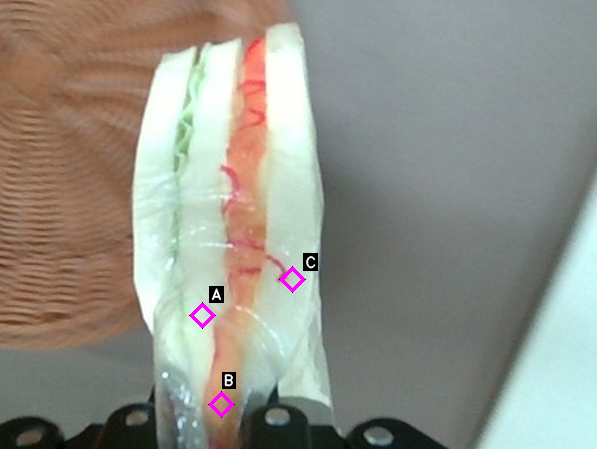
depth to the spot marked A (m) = 0.14
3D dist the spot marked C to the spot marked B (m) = 0.03
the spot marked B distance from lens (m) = 0.13
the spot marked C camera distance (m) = 0.14
